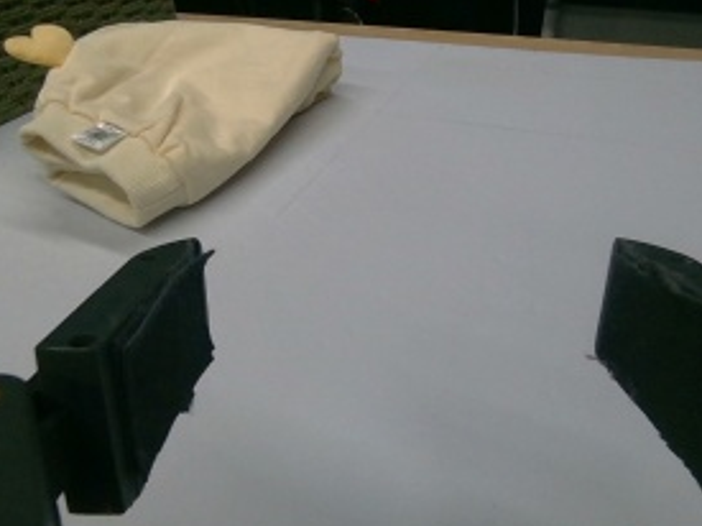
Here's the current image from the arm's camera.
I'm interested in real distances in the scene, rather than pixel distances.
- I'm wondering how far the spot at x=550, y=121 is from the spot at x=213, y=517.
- Between the spot at x=213, y=517 and the spot at x=550, y=121, the distance is 300mm.
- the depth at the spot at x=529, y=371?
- Relative to the camera, the spot at x=529, y=371 sits at a depth of 198mm.
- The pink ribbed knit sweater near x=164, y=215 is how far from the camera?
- I'd need a view that shows the pink ribbed knit sweater, and this one doesn't.
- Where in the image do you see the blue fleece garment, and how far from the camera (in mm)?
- I can't see the blue fleece garment here.
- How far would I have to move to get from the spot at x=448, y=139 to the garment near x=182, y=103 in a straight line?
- In the real scene, the spot at x=448, y=139 and the garment near x=182, y=103 are separated by 160mm, point to point.
